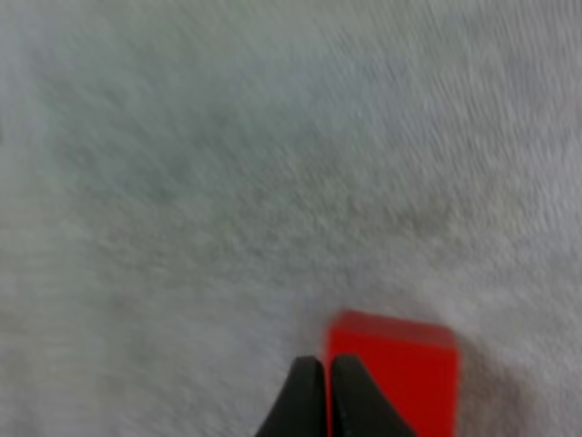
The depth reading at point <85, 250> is 192mm.
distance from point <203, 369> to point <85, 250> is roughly 57mm
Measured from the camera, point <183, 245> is 185mm away.
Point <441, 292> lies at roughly 172mm from the camera.
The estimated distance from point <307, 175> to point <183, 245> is 48mm.
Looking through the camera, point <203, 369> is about 188mm away.
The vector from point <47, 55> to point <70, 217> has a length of 55mm.
